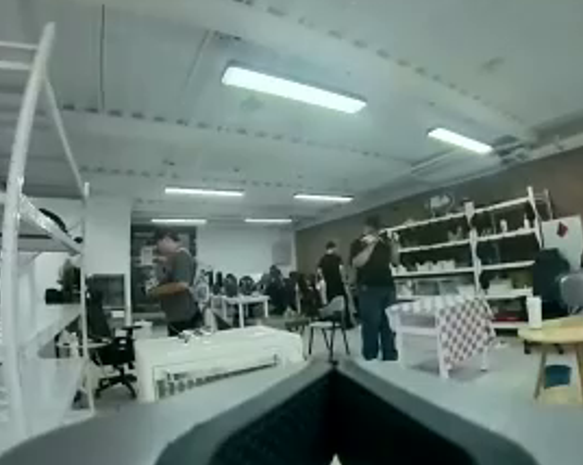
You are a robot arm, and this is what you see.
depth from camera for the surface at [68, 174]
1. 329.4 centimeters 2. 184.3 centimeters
2.
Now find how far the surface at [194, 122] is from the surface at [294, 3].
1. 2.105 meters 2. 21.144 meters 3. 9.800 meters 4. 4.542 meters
1.
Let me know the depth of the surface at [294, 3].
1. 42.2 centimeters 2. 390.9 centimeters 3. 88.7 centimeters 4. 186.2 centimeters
4.
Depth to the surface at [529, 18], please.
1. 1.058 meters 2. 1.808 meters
2.
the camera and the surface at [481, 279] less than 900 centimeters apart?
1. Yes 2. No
1.
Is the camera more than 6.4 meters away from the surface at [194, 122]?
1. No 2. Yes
1.
